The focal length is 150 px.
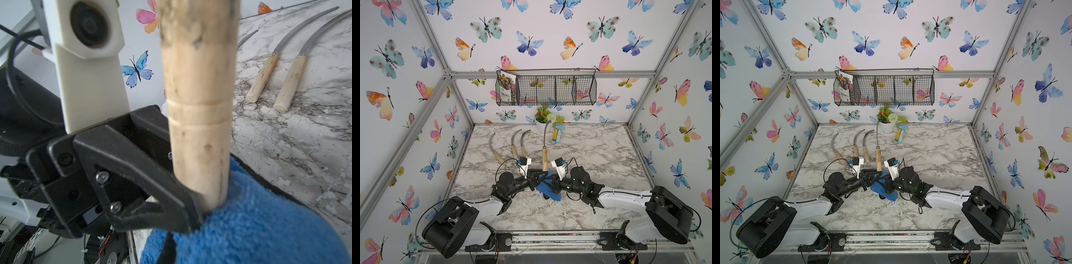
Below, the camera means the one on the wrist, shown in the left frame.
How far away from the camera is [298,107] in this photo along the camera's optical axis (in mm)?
245

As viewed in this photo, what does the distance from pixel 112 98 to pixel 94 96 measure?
0.011 metres

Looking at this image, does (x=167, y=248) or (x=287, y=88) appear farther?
(x=287, y=88)

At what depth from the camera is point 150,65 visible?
0.578 metres

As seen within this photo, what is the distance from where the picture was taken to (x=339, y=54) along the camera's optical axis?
0.816 feet

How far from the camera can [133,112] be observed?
115 mm

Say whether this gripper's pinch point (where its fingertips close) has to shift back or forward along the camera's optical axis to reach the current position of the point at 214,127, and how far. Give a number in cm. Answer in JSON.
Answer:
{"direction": "back", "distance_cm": 5.0}

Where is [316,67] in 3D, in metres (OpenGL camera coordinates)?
(0.267, 0.115, -0.263)

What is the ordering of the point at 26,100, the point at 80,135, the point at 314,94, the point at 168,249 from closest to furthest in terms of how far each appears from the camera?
the point at 168,249 < the point at 80,135 < the point at 26,100 < the point at 314,94

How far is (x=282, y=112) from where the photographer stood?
25.3 cm

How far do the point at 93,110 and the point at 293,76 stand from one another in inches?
12.78

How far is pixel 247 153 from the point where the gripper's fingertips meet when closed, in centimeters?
20.5

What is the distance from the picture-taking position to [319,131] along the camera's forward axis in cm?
20.6

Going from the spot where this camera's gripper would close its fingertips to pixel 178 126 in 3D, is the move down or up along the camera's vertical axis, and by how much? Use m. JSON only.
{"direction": "up", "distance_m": 0.052}

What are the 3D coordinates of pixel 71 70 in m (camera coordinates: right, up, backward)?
(-0.057, 0.032, -0.084)

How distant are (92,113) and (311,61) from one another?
38.9 centimetres

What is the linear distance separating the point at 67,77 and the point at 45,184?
2.36 inches

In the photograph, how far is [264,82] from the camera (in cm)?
30.4

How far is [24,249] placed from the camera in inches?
23.60

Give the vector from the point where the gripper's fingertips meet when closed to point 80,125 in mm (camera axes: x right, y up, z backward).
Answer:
(-68, 54, -4)

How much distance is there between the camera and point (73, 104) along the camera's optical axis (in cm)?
9.2

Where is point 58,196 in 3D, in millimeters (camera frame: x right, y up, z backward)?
(-69, -35, -91)

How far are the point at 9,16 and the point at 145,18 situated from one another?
1.159 feet

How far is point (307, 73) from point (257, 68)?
112 millimetres

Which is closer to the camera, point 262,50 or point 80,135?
point 80,135

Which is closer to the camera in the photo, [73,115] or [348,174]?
[73,115]

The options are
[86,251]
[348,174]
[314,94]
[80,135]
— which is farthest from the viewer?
[86,251]
